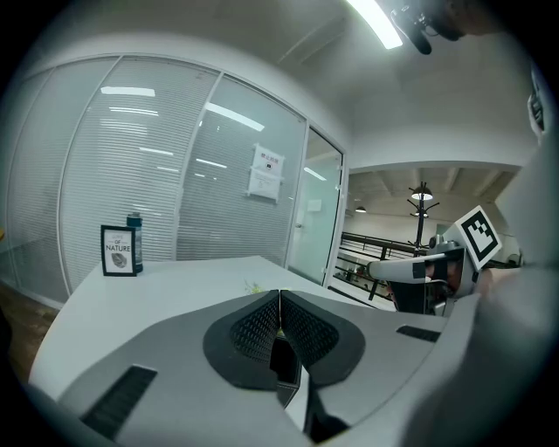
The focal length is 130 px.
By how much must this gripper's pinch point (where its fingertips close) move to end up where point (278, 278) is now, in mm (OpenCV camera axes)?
(-15, 233, 565)

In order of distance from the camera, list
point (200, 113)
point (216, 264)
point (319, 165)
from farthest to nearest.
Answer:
point (319, 165) → point (200, 113) → point (216, 264)

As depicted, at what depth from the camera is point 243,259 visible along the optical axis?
0.886 metres

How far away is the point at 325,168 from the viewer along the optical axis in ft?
6.682

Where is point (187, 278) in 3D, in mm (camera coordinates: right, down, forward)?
(-406, 236, 489)

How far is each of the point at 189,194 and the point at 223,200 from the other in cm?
26.2

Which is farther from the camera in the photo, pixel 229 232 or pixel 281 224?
pixel 281 224

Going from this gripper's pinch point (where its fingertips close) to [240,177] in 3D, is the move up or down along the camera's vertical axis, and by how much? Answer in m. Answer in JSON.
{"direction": "up", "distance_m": 0.466}

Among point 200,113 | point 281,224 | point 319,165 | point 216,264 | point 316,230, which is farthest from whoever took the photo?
point 316,230

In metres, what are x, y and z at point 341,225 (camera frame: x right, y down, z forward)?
(1.000, 0.003, 2.024)

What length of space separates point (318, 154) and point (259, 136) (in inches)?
41.30

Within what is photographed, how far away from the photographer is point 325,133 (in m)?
1.603

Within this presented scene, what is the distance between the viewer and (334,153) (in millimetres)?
1921

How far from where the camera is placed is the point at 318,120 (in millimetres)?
1524

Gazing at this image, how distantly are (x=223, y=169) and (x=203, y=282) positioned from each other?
33.98 inches

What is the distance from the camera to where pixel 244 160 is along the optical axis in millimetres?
1066

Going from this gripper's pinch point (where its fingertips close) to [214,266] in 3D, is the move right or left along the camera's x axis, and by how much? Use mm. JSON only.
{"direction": "left", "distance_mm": 373}

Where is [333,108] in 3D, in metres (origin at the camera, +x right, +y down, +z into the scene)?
(0.887, -1.934, 1.662)

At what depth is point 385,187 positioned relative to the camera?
3811mm

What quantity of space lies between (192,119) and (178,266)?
1.091m

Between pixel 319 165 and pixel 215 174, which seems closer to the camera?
pixel 215 174

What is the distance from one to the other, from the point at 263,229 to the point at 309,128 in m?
1.467

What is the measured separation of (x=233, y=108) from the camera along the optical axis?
92.4 cm

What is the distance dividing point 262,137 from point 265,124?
6.48 inches

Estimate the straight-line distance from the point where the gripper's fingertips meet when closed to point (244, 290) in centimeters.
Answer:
48.2

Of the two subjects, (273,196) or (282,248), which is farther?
(282,248)

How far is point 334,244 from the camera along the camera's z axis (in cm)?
204.5
